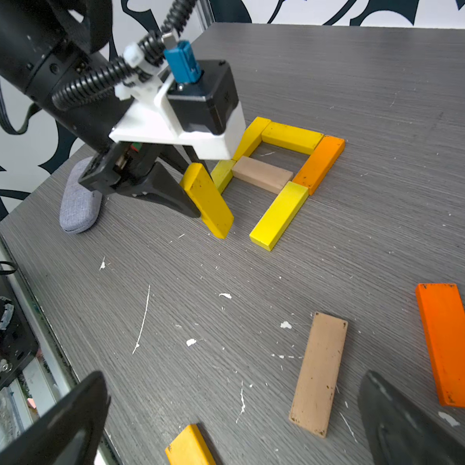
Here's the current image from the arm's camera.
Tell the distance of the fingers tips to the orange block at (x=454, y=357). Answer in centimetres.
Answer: 19.9 centimetres away.
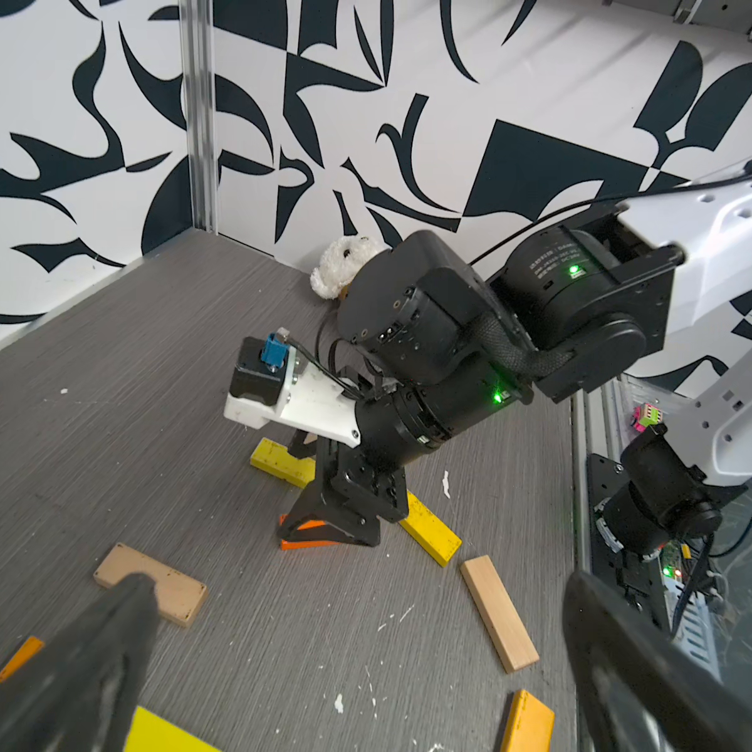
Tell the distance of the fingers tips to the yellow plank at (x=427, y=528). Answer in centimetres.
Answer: 37.4 centimetres away.
